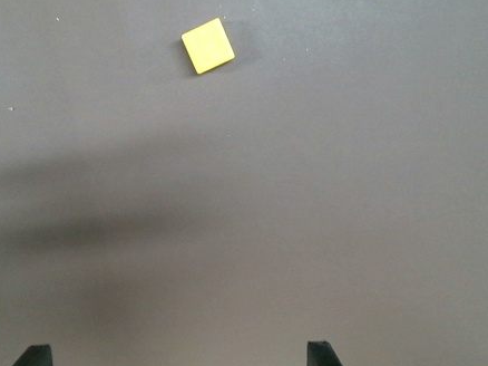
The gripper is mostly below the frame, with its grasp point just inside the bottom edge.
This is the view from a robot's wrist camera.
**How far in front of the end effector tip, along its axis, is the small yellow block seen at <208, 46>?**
Approx. 37 centimeters

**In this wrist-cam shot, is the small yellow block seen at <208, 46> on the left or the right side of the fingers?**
Right

